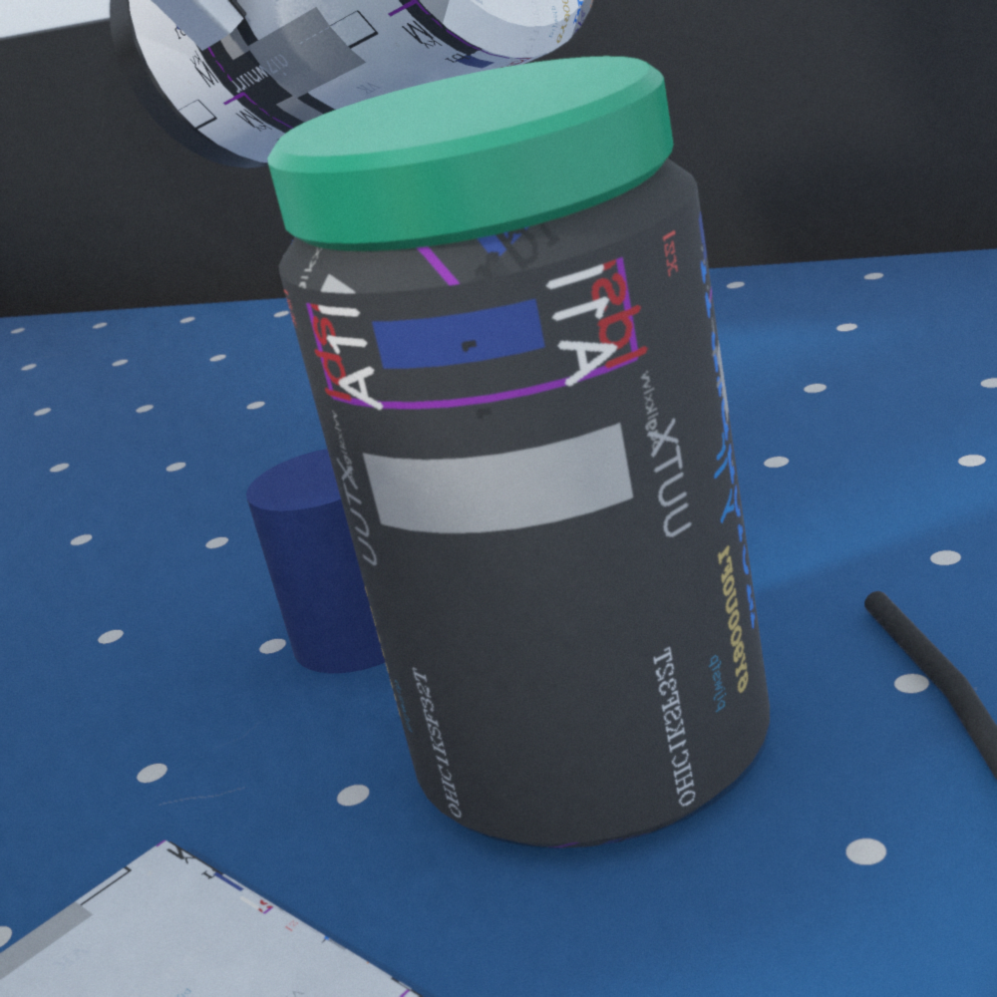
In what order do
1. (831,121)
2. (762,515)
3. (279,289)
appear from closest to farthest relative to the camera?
(762,515) → (831,121) → (279,289)

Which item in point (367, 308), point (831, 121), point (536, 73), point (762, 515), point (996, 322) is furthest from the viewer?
point (831, 121)

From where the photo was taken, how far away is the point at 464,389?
21.7 centimetres

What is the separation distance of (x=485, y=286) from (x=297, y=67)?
0.643 ft

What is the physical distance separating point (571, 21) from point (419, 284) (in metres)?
0.189

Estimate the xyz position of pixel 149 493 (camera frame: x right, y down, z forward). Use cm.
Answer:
(-11.5, -0.2, 46.6)

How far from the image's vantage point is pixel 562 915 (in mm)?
246

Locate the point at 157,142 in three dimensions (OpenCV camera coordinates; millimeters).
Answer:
(-163, -170, 676)

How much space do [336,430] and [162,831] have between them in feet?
0.347

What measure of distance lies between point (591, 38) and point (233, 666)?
0.333 m

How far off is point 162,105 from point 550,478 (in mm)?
255

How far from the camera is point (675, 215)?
0.222 meters

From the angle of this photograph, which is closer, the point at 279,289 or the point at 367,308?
the point at 367,308

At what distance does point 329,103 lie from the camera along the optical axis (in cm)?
39.1

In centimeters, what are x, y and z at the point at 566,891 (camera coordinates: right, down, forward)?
(1.2, 7.0, 25.1)

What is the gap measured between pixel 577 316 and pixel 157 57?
0.242m

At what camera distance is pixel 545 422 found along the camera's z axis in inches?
8.63

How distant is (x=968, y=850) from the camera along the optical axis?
240 mm

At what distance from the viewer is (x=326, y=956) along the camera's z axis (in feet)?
0.759

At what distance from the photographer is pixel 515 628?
0.235 metres

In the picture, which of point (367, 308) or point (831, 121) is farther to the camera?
point (831, 121)

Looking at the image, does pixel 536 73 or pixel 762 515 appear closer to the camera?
pixel 536 73

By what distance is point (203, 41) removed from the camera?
0.372m
